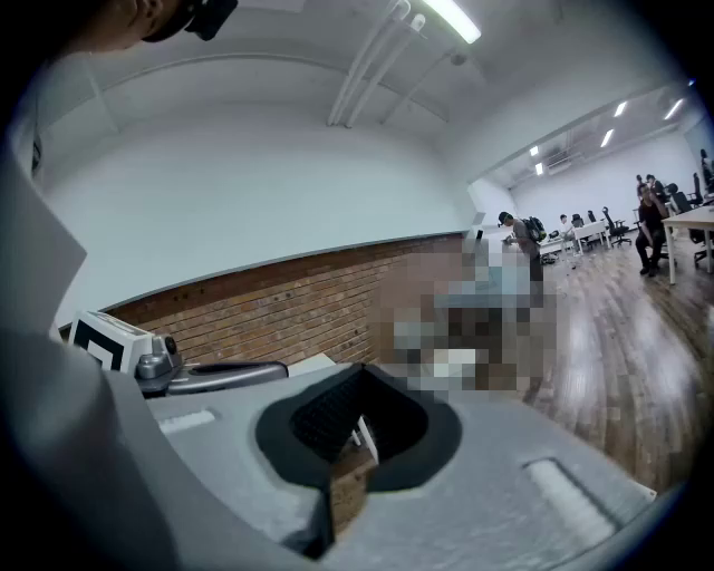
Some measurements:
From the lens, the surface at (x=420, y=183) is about 181.9 cm away.
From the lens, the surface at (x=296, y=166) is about 111.3 cm away.
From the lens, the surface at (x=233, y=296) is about 91.4 cm away.
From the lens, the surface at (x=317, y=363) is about 101.0 cm away.
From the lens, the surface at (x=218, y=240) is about 82.2 cm away.
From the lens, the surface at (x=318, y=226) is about 112.3 cm away.
